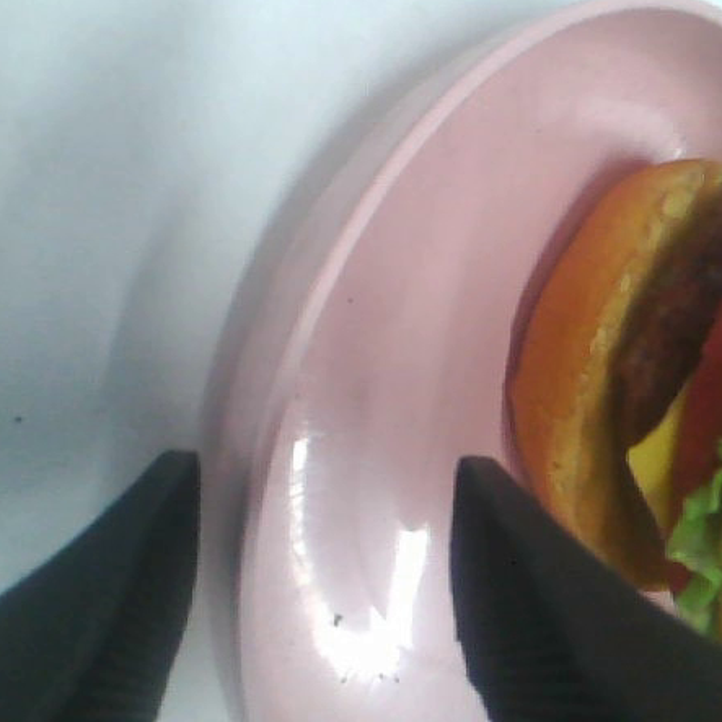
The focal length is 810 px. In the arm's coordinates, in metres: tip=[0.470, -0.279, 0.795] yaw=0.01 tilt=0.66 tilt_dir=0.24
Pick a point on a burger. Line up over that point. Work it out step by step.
Burger: at (701, 413)
Where the gripper would land: (203, 433)
Offset right in the picture ≈ 0.077 m
Offset up in the picture ≈ 0.003 m
Picture right, in the arm's axes = (cos(yaw), sin(yaw)) = (cos(0.01), sin(0.01)) = (1.000, 0.010)
Picture up, in the arm's axes = (-sin(yaw), cos(yaw)) = (-0.010, 1.000)
Move = offset right · picture right + offset up · picture up = 0.077 · (1.000, 0.010) + 0.003 · (-0.010, 1.000) = (0.077, 0.004) m
Target = tip + move = (0.470, -0.279) + (0.077, 0.004) = (0.547, -0.275) m
Distance to move = √(0.077² + 0.004²) = 0.077 m
Already lined up (within 0.02 m)? 0.077 ≥ 0.02, so no
